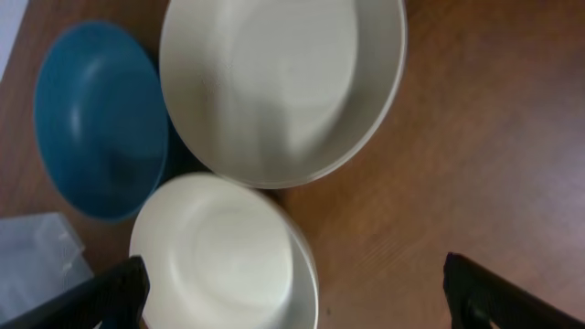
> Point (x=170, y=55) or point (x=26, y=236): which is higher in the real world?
point (x=170, y=55)
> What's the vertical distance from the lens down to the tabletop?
25.1 centimeters
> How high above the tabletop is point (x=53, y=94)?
4.0 centimeters
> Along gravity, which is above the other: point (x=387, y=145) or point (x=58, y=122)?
point (x=58, y=122)
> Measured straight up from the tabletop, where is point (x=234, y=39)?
0.0 centimeters
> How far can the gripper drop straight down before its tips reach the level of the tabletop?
16.8 centimeters
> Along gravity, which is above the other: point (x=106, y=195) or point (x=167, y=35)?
point (x=167, y=35)
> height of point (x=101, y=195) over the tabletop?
2.5 centimeters
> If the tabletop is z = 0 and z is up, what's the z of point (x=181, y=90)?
3.8 centimeters
